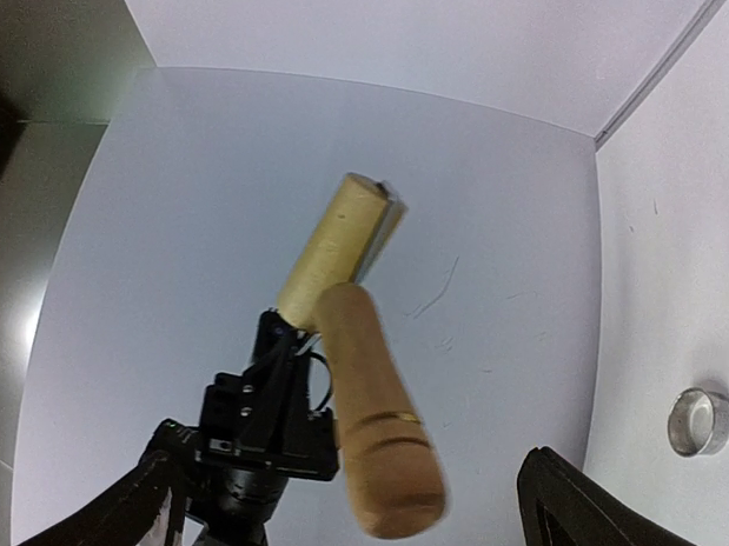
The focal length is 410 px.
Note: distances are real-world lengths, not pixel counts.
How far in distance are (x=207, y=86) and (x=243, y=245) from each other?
1.172ft

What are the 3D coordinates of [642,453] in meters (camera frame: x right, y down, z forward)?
(0.347, 0.225, 0.390)

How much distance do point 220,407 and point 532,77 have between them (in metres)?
0.680

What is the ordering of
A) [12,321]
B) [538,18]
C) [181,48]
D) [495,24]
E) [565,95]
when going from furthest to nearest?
[12,321]
[181,48]
[565,95]
[495,24]
[538,18]

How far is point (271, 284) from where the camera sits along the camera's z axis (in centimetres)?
60.4

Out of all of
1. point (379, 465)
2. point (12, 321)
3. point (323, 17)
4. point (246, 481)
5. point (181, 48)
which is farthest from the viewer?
point (12, 321)

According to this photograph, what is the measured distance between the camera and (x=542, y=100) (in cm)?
65.9

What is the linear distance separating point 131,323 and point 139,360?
63 millimetres

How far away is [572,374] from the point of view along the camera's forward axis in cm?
58.0

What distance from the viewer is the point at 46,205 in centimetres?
101.8

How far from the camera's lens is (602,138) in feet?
2.206

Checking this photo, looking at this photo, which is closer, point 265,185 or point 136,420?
point 136,420

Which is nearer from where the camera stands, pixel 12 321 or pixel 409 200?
pixel 409 200

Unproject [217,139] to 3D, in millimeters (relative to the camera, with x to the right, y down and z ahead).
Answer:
(-264, -241, 671)

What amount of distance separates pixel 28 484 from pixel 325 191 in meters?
0.764

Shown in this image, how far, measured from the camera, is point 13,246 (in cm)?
97.5

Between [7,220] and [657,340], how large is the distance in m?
1.701

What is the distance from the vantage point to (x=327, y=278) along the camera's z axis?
215 millimetres

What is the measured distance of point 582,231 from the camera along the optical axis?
0.648 meters

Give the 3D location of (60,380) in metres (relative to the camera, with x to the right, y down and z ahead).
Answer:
(-0.517, 0.185, 0.542)

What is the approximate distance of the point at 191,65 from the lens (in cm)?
72.1

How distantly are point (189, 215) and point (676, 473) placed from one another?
2.547 ft

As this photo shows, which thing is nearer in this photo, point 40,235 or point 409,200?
point 409,200
